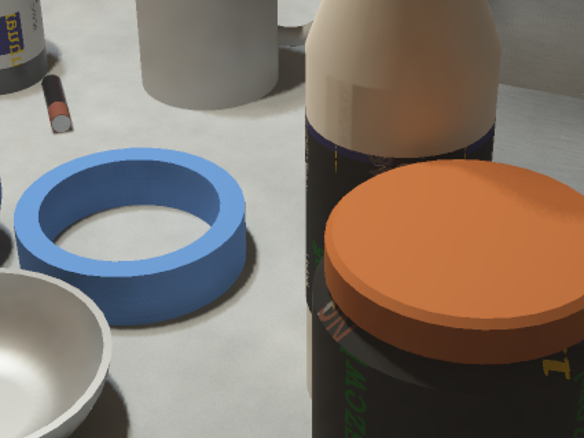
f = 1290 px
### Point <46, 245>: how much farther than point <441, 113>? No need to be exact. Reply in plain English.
Point <46, 245> sits 13 cm further back.

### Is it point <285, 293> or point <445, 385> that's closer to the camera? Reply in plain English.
Point <445, 385> is in front.

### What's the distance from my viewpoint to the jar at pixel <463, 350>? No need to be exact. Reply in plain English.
The depth is 33 cm.

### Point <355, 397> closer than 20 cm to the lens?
No

